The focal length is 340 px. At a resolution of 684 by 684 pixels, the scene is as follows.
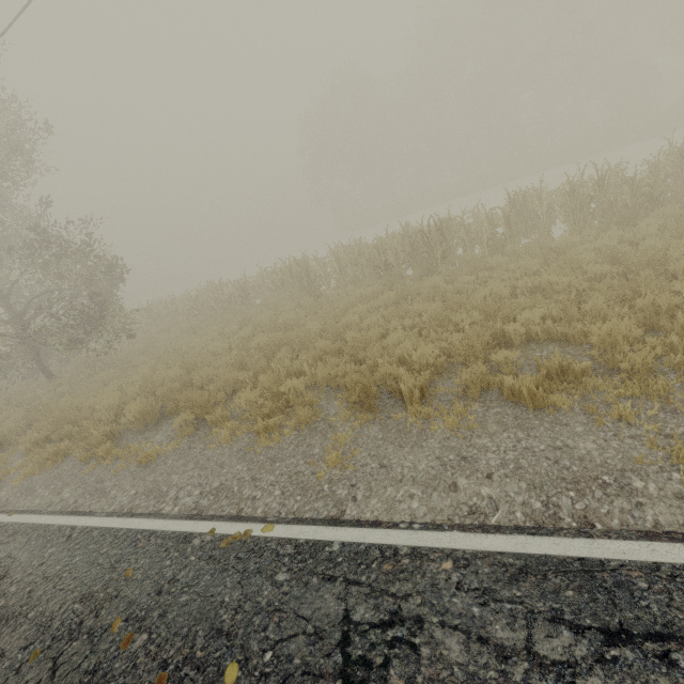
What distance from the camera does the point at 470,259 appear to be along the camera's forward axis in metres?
11.1

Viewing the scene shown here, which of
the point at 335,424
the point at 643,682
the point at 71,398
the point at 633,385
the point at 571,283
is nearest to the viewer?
the point at 643,682

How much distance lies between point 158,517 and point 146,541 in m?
0.43

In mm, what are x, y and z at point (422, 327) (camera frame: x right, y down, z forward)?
(1919, -343, 8133)

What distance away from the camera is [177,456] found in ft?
21.2

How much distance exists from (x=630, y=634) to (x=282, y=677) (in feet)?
7.76

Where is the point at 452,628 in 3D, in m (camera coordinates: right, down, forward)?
(0.80, 2.06, 2.46)

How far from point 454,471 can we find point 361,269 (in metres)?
11.0

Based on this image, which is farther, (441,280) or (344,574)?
(441,280)

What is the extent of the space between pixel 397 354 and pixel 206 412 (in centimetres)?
425

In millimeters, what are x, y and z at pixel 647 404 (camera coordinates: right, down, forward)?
(3462, 709, 3881)

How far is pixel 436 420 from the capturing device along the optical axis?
4.87 m

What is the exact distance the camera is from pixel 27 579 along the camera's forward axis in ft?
14.7

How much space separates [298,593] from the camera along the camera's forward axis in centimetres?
309

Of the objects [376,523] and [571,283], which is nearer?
[376,523]

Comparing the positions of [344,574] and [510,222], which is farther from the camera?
[510,222]

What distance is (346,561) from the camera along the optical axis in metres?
3.23

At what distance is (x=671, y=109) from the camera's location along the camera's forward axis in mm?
23266

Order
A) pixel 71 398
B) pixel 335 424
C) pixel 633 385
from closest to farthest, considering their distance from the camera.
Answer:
1. pixel 633 385
2. pixel 335 424
3. pixel 71 398

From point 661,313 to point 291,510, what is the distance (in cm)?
590

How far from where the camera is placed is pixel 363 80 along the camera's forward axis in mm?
34938
